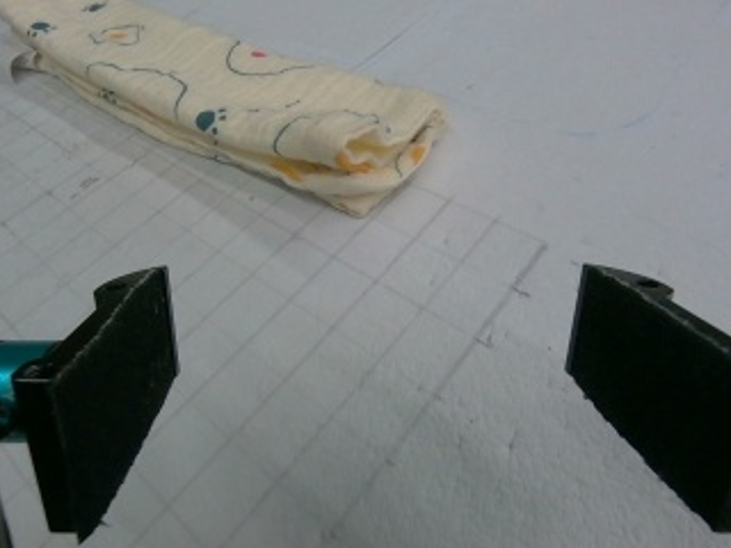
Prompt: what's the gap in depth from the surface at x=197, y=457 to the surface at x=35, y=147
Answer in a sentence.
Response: Relative to the camera, the surface at x=35, y=147 is deeper than the surface at x=197, y=457 by 4.1 in.

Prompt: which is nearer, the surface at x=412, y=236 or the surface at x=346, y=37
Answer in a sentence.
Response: From the camera's viewpoint, the closer of the surface at x=412, y=236 and the surface at x=346, y=37 is the surface at x=412, y=236.

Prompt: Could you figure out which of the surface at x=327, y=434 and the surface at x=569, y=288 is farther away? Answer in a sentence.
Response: Seen from the camera, of the surface at x=327, y=434 and the surface at x=569, y=288 the further one is the surface at x=569, y=288.

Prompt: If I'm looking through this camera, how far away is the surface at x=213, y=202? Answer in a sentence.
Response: The z-distance from the camera to the surface at x=213, y=202 is 8.0 in.

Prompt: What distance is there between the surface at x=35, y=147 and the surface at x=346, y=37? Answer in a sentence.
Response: The 3D distance between the surface at x=35, y=147 and the surface at x=346, y=37 comes to 7.0 in.

